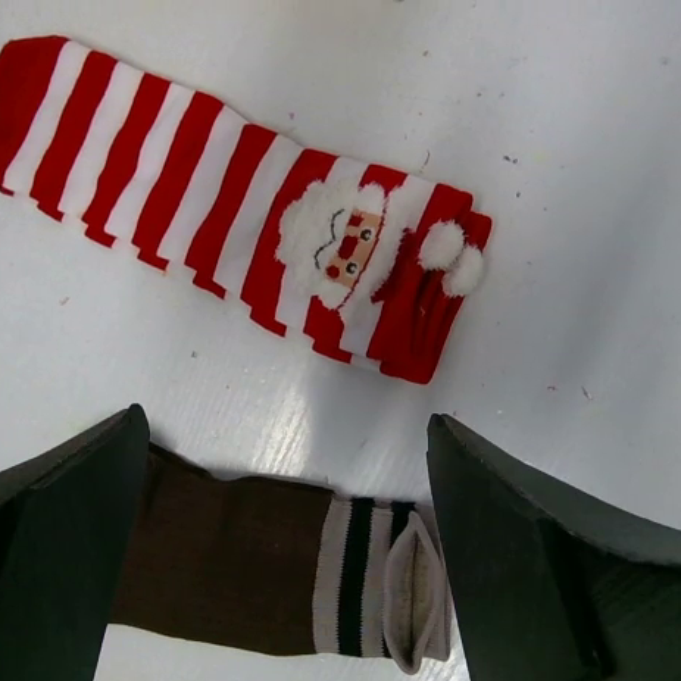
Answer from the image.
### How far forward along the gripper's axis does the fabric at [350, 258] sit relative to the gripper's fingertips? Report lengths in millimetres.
Estimated 116 mm.

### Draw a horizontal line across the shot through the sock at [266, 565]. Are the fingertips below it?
No.

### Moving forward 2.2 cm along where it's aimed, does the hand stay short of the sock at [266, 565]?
no

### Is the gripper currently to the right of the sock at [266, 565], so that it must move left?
yes

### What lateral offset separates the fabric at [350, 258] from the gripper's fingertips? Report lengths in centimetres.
Maybe 2.3 cm right.

